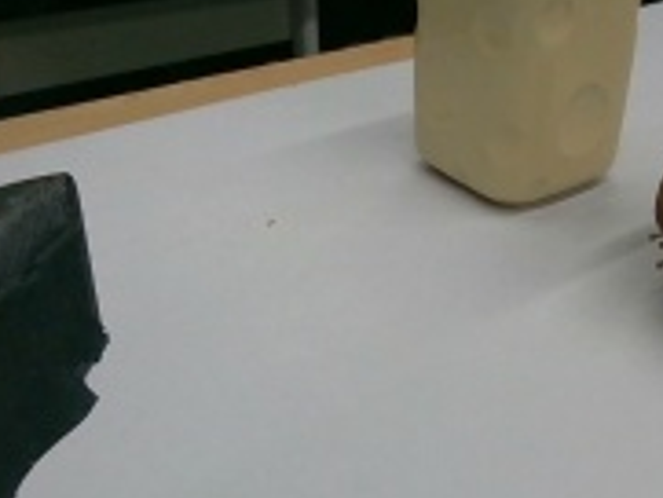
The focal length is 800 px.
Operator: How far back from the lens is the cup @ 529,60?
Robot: 31.8 cm
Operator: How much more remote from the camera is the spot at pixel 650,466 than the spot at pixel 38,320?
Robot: 14.2 cm
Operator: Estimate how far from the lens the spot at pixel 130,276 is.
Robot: 32.6 cm
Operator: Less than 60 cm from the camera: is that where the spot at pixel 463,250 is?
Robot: Yes
